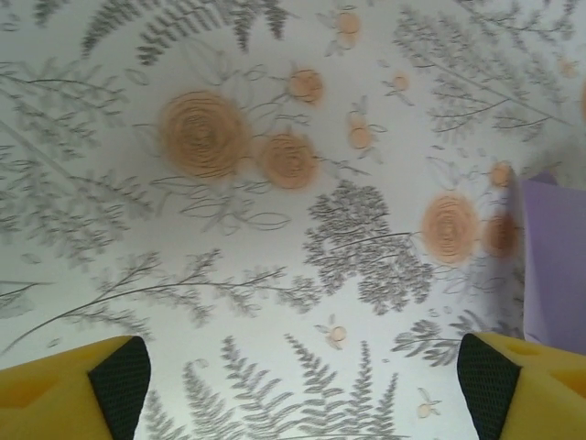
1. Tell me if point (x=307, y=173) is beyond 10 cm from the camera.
yes
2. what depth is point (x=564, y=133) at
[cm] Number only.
24.9
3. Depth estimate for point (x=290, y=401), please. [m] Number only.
0.172
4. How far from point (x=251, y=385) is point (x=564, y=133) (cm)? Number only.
26.5
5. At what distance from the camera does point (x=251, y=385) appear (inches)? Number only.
6.5
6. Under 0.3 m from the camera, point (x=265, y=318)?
yes
